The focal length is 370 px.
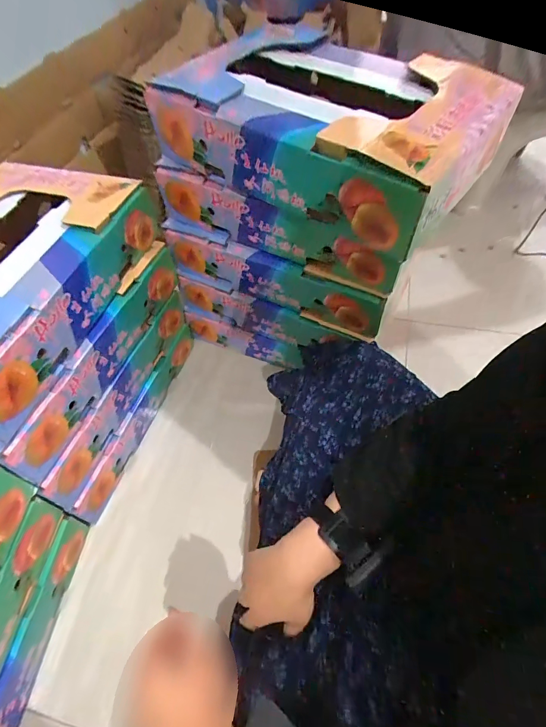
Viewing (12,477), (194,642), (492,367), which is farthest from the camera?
(12,477)

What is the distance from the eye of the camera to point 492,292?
993mm

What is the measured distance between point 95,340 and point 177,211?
263mm

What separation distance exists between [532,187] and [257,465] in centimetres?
106.6

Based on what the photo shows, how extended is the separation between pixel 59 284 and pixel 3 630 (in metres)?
0.424

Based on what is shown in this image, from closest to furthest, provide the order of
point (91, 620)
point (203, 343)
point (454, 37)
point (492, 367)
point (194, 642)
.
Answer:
point (492, 367) < point (194, 642) < point (454, 37) < point (91, 620) < point (203, 343)

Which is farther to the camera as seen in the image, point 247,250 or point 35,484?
point 247,250

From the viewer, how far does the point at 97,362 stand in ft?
1.750

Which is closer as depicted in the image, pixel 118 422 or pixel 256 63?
pixel 256 63

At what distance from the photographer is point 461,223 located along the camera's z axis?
1.042 meters

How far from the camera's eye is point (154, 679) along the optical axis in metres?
0.370

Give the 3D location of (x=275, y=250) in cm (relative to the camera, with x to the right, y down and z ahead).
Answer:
(0.3, -17.4, 57.6)

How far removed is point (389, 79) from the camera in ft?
1.549

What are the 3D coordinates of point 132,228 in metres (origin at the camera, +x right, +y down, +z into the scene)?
(-0.211, -0.202, 0.559)

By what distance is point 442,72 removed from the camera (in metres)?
0.428

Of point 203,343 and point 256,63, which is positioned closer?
point 256,63

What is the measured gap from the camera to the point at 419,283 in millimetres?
924

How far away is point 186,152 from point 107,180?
0.412 ft

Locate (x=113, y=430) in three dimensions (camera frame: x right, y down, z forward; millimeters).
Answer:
(-265, 112, 621)

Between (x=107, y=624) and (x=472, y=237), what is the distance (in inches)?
49.35

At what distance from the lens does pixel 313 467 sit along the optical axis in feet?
1.526

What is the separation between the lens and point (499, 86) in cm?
42.4

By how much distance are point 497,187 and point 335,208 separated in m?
0.814
